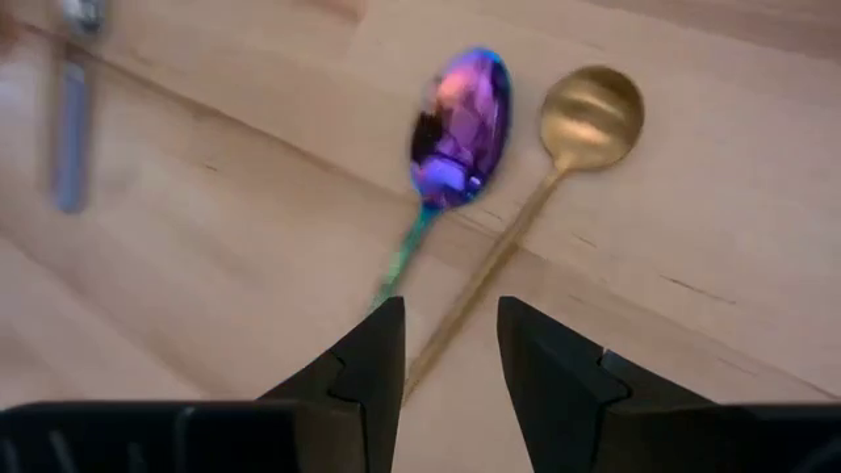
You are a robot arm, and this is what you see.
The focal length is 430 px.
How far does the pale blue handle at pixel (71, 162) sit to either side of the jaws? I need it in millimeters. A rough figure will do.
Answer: left 231mm
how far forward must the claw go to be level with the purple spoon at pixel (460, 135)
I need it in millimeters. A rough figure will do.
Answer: about 77mm
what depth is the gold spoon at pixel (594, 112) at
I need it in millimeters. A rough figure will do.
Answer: about 161mm
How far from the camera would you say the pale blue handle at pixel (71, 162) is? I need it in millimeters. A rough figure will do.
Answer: about 269mm
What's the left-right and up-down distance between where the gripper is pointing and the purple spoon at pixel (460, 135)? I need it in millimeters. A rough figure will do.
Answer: right 6mm, up 34mm
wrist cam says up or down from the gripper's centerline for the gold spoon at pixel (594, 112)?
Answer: up
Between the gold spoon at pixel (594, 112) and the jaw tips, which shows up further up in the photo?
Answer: the gold spoon at pixel (594, 112)
